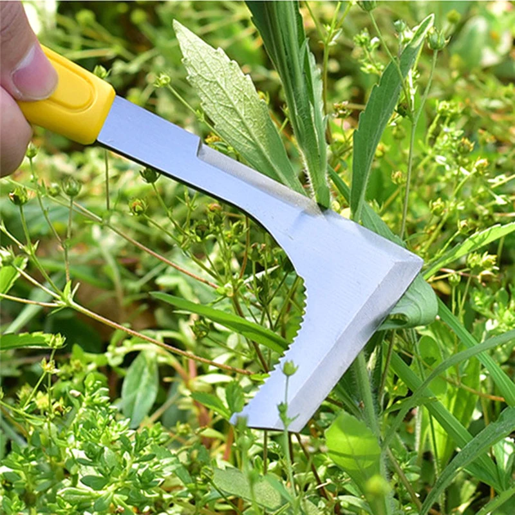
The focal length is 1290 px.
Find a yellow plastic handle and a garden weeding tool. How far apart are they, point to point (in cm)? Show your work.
Yellow plastic handle: at (72, 103), depth ≈ 51.3 cm
Garden weeding tool: at (290, 219), depth ≈ 49.4 cm
Offset across the image ≈ 9.8 cm
Depth offset = 51.3 − 49.4 = 1.9 cm
Straight-line distance = √(offset across the image² + depth offset²) = √(9.8² + 1.9²) = 10.0 cm
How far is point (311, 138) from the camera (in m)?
0.48
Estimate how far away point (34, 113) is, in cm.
51.8
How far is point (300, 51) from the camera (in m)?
0.47
